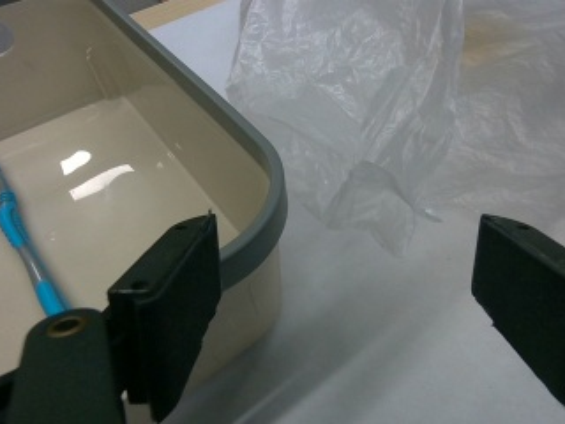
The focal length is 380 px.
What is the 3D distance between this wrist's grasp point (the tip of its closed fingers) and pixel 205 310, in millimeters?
47

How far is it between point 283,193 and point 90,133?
22.1 centimetres

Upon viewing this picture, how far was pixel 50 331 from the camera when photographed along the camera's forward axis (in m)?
0.066

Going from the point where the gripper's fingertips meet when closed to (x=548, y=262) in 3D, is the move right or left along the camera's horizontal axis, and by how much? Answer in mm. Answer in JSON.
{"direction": "right", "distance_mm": 32}

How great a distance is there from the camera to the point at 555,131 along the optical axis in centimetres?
25.3

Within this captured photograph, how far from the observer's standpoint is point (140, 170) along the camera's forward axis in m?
0.264

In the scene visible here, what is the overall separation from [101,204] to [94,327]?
20.2 cm

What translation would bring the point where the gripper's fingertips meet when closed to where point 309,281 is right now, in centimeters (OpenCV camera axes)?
(-0.5, 3.0, 9.4)

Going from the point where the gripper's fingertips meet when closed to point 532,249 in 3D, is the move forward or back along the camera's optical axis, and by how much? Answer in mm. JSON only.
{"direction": "back", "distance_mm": 37}

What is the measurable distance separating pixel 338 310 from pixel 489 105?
0.200m

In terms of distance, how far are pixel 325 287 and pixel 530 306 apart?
0.133m

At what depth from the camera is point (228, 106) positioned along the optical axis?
0.522 ft

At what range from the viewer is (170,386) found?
2.80 inches

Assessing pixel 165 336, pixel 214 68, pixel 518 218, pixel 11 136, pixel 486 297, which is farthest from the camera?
pixel 214 68

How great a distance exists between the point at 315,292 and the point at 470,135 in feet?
0.528

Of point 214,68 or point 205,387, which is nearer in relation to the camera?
point 205,387

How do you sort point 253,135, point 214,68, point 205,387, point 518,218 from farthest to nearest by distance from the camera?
1. point 214,68
2. point 518,218
3. point 205,387
4. point 253,135

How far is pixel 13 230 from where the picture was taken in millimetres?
228

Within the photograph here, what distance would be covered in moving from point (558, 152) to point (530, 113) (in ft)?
0.132

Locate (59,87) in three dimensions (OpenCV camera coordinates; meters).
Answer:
(-0.166, -0.093, 0.301)

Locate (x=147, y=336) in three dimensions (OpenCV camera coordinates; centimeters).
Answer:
(-2.3, 2.1, 6.7)

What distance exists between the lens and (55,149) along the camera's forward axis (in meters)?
0.285

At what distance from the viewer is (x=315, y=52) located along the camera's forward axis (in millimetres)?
199

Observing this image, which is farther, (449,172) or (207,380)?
(449,172)

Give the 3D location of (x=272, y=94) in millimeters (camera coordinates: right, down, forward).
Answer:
(-5, -65, 213)

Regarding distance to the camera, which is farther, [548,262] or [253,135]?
[253,135]

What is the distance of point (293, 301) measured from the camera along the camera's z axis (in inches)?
7.90
